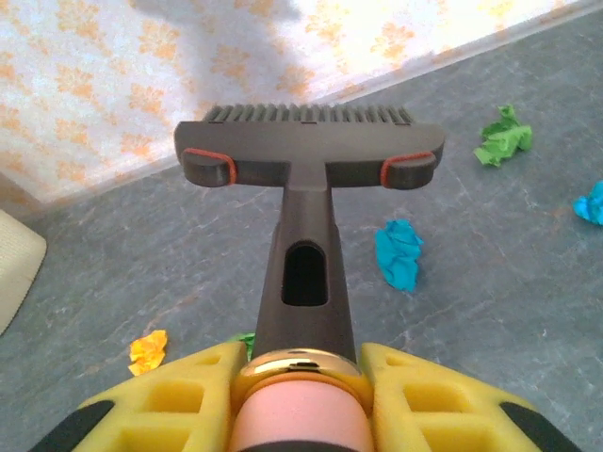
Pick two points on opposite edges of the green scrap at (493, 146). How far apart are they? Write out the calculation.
Real span ≈ 5.7 cm
Endpoints: (478, 160), (521, 123)
Span in the image = √((521 − 478)² + (160 − 123)²) = 57 px
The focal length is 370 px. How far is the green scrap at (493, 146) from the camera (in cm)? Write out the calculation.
Distance = focal length × real span ÷ span in the image = 370 × 5.7 ÷ 57 = 37.0 cm
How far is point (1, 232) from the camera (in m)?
0.532
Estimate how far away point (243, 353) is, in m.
0.089
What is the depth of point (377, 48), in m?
0.508
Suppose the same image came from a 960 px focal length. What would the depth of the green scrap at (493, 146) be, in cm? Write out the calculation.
Distance = focal length × real span ÷ span in the image = 960 × 5.7 ÷ 57 = 96.0 cm
